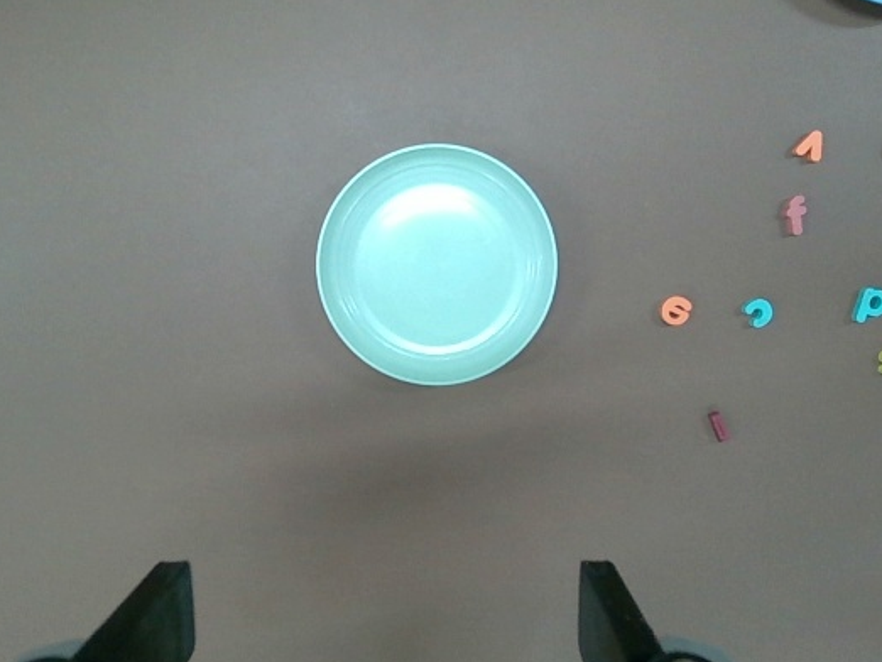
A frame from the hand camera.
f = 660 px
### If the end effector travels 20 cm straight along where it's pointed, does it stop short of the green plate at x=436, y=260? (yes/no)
yes

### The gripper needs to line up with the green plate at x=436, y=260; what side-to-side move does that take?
right by 1.6 cm

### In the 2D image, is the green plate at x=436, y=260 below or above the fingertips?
above

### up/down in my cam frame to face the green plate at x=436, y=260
up

